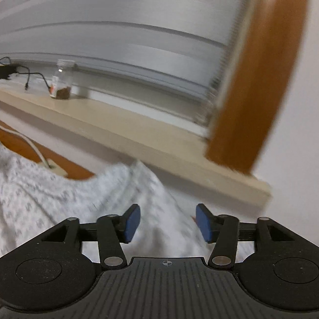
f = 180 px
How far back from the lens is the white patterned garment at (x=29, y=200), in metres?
0.206 m.

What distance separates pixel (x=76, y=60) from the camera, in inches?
12.9 in.

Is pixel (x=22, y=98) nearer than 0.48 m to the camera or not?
Yes.

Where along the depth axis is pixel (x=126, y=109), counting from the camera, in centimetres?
37.5 cm.

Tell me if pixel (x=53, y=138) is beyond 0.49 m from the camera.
No.

